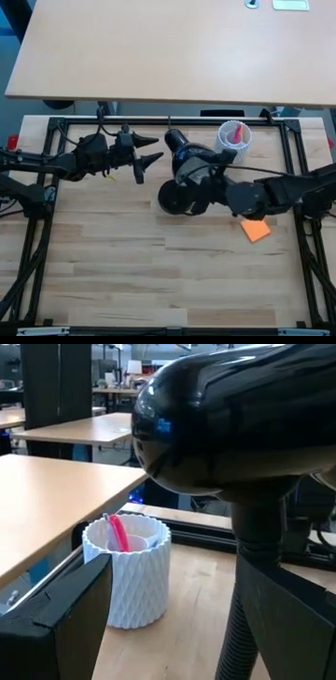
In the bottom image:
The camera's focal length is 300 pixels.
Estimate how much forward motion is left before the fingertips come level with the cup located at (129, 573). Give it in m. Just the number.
0.215
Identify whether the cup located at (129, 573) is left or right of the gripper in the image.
left
